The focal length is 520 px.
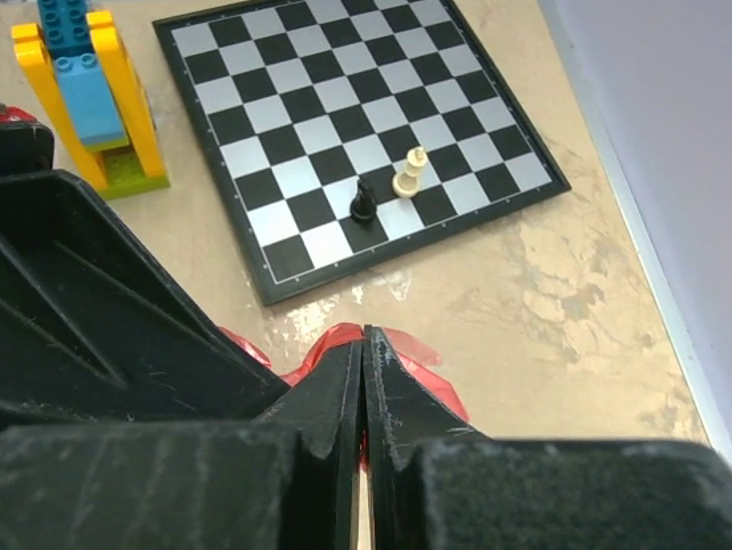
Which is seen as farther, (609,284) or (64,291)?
(609,284)

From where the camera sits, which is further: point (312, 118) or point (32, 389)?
point (312, 118)

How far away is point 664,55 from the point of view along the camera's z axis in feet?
1.654

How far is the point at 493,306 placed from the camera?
0.479 metres

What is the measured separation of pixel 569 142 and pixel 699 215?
146mm

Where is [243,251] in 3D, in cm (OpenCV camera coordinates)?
(-10.4, -2.0, 44.5)

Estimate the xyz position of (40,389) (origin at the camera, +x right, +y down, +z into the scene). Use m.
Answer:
(-0.053, 0.019, 0.084)

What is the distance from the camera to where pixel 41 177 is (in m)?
0.111

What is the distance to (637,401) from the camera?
46.5cm

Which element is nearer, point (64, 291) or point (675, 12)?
point (64, 291)

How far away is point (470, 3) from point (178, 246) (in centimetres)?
43.7

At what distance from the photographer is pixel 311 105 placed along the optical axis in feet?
1.652

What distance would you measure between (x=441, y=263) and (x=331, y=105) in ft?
0.612

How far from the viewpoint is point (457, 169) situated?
50.0 cm

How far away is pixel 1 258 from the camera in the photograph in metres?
0.097

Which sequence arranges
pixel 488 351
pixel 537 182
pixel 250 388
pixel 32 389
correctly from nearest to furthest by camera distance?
pixel 32 389 → pixel 250 388 → pixel 488 351 → pixel 537 182

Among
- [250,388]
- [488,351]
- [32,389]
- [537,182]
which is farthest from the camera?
[537,182]

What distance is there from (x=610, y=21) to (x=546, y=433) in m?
0.661

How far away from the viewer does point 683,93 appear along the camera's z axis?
489 millimetres

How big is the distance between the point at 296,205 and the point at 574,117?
0.327 metres

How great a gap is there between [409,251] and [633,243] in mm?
239

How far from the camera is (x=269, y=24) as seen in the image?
0.532m

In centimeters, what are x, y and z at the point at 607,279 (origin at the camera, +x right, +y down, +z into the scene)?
(23.5, 0.5, 50.5)
